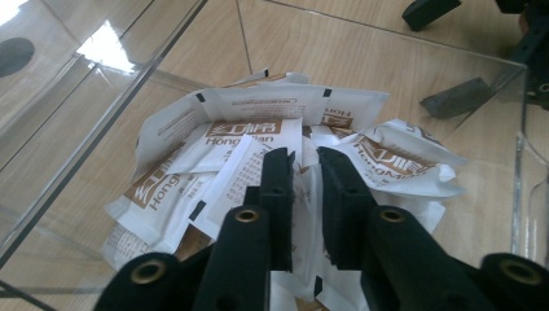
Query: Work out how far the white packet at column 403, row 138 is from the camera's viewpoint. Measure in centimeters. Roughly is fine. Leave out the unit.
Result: 13
